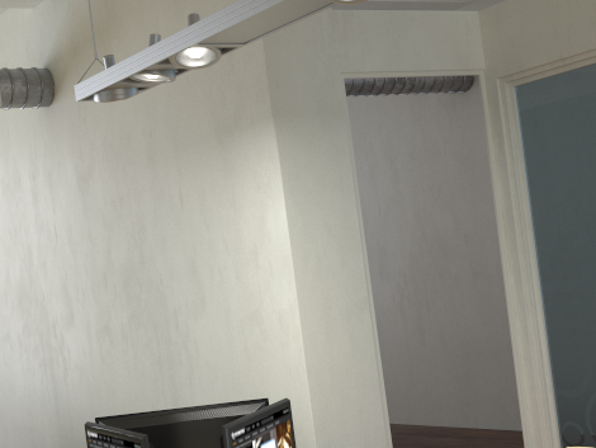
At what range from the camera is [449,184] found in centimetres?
1223

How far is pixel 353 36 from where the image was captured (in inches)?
283

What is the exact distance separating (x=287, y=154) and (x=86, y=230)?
2.56 metres

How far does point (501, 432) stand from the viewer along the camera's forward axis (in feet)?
38.6

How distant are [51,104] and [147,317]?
2.13 meters

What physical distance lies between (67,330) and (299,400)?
10.1ft

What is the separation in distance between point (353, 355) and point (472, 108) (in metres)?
5.55

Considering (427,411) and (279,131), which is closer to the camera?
(279,131)

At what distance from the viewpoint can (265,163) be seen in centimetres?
685

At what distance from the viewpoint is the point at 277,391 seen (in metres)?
6.93

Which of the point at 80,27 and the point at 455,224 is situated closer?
the point at 80,27

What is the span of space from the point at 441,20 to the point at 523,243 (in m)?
1.54

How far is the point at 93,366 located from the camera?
885 centimetres

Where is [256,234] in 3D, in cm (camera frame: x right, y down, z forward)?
(-26, 6, 697)

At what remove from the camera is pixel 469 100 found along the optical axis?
470 inches

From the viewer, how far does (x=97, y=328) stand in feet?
28.7

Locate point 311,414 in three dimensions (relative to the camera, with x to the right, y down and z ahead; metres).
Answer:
(0.07, 1.12, 6.68)

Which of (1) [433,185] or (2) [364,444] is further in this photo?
(1) [433,185]

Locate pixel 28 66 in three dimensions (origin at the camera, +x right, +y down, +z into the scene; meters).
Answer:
(-2.26, -1.33, 9.35)

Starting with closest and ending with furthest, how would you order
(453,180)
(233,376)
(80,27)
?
(233,376)
(80,27)
(453,180)

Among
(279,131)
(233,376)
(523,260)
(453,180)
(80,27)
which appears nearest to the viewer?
(279,131)

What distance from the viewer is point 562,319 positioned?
25.0ft

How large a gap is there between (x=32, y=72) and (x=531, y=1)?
12.5 ft
